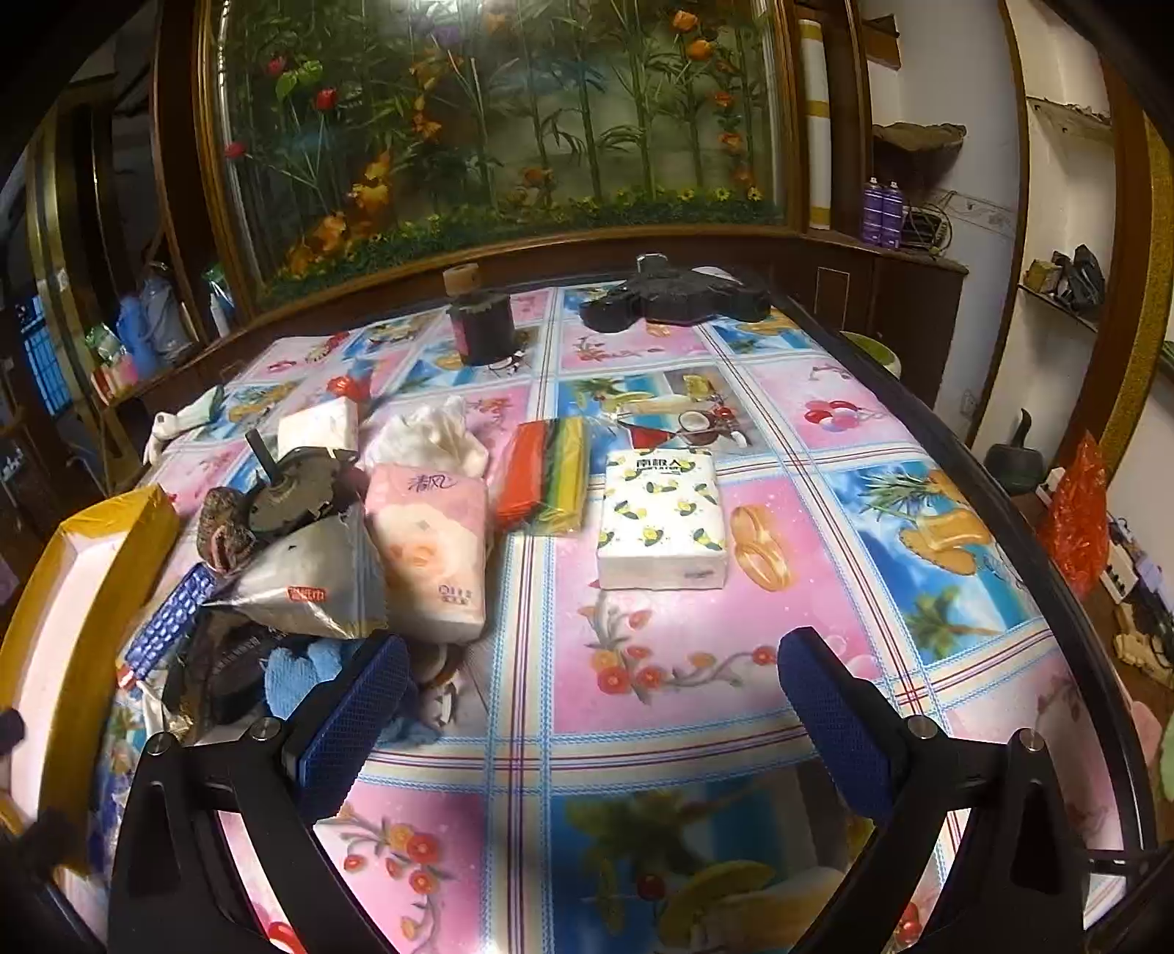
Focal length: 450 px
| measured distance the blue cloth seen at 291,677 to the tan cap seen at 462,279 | 34 cm. |
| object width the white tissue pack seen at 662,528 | 5 cm. |
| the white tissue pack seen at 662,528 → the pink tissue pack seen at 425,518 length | 10 cm. |
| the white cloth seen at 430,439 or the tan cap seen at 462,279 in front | The white cloth. |
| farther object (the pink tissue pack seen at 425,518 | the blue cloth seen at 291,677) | The pink tissue pack. |
